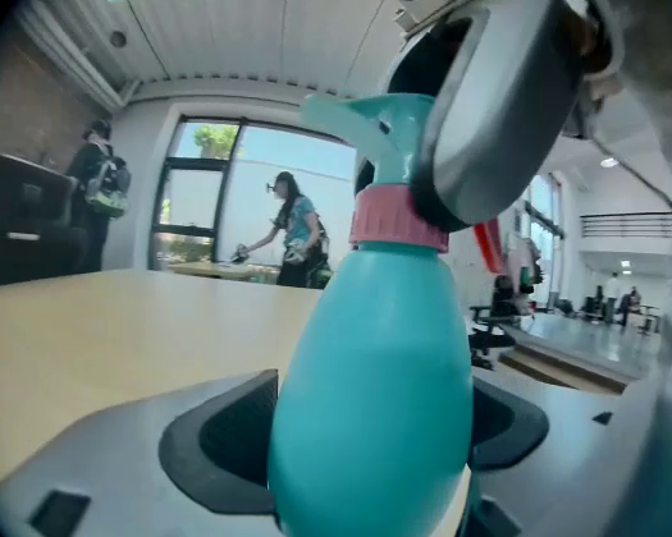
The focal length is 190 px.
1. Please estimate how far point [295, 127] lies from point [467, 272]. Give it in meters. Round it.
Close to 2.83 meters.
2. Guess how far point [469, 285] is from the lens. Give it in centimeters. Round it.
195 centimeters.
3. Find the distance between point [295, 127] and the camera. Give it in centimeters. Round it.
I'd estimate 221 centimeters.
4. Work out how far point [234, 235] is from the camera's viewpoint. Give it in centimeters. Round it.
Its depth is about 223 centimeters.
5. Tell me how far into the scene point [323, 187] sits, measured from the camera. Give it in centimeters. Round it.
238 centimeters, roughly.
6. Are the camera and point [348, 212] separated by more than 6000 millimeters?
No.
